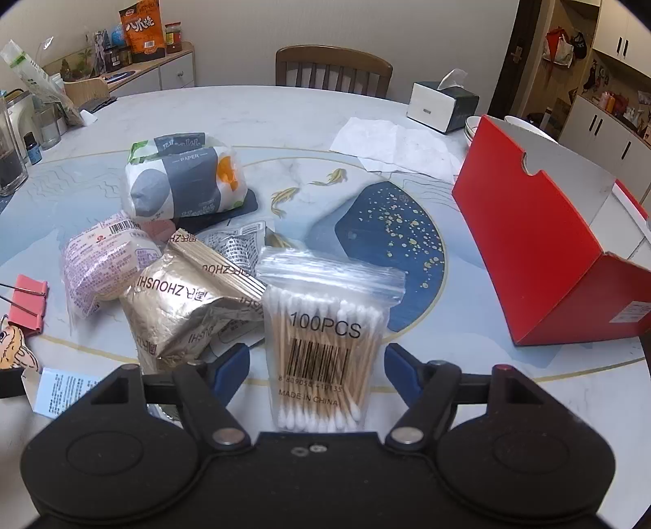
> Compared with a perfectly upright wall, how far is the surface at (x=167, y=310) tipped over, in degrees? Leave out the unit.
69
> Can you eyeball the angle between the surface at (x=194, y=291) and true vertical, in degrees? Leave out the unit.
85
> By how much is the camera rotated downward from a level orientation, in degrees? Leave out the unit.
47
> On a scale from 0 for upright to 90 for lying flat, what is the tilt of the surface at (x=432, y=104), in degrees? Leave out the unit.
1
